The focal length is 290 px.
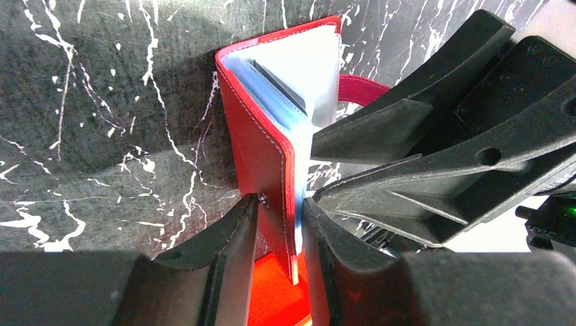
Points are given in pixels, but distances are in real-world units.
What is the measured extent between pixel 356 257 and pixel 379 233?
51.9cm

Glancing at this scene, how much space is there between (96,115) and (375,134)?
0.466ft

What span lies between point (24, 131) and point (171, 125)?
57 millimetres

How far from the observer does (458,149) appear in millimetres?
131

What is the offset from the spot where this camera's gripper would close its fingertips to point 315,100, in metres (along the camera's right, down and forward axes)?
(0.023, -0.059, 0.036)

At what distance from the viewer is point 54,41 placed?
10.1 centimetres

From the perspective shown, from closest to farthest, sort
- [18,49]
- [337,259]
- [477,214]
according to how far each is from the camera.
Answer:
[337,259], [18,49], [477,214]

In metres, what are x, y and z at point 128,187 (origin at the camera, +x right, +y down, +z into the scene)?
(-0.081, 0.011, 0.154)

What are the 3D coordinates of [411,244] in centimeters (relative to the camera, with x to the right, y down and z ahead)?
(24.8, 15.0, 56.0)

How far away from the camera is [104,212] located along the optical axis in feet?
0.503

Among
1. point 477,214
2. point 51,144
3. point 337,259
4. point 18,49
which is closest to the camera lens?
point 337,259

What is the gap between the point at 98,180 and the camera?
0.463ft

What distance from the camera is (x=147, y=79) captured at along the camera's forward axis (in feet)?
0.420

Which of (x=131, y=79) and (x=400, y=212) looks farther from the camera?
(x=400, y=212)

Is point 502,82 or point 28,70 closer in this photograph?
point 28,70

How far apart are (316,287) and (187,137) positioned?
11.1 cm

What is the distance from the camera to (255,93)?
12.4 centimetres

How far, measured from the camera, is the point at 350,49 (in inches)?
7.88

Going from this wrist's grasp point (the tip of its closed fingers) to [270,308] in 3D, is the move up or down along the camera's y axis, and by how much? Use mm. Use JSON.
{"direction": "down", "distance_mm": 105}

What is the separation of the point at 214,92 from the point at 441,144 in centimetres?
13.3

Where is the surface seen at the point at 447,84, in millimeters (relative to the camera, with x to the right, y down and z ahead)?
(88, -43, 156)

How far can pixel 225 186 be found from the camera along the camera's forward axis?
0.201 meters

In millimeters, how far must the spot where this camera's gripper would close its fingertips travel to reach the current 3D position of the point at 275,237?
21

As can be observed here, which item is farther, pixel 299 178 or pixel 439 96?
pixel 439 96

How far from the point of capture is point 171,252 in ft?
0.254

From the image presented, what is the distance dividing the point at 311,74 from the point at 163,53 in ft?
0.284

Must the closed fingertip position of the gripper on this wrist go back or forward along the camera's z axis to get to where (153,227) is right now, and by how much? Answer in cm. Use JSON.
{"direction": "forward", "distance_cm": 3.2}
